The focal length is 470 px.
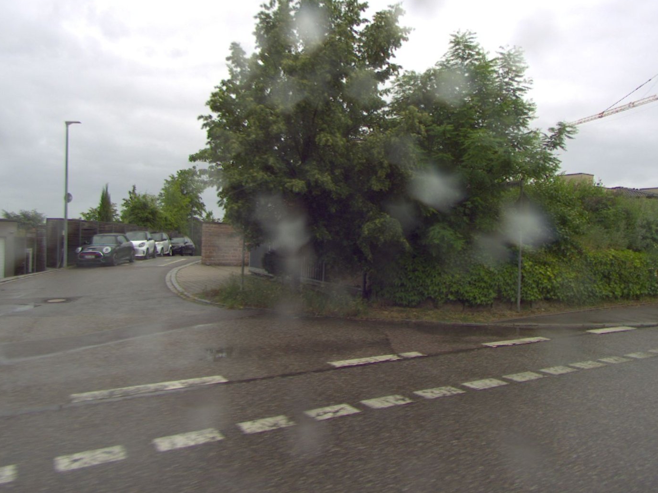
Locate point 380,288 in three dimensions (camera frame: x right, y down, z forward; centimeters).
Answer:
(120, 95, 1109)

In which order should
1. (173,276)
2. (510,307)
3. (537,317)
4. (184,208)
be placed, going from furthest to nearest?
(184,208) → (173,276) → (537,317) → (510,307)

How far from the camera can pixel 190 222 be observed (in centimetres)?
4629

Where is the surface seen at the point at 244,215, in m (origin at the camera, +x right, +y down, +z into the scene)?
(-1.77, -0.63, 9.67)

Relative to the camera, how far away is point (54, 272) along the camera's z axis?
15660 mm

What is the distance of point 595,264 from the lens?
1271 centimetres

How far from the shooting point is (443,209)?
10.8 m

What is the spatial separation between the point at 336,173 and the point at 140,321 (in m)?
4.99

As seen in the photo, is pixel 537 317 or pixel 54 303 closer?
pixel 54 303

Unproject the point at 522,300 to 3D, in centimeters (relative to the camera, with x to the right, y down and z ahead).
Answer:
(448, 120, 1123)

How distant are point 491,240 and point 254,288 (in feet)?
18.5

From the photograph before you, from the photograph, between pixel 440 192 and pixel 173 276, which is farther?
pixel 173 276

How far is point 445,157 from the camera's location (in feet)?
34.5

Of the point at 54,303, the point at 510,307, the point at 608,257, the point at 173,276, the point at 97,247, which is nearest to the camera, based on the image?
the point at 54,303

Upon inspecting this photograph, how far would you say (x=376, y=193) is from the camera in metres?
10.5

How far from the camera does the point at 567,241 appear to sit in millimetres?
12307

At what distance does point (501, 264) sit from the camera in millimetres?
10976

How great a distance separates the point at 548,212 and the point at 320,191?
579 centimetres

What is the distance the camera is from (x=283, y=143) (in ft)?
31.9

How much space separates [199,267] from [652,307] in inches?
554

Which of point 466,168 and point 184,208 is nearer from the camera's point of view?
point 466,168

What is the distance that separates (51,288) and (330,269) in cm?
754

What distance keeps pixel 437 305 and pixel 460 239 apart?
5.09 ft
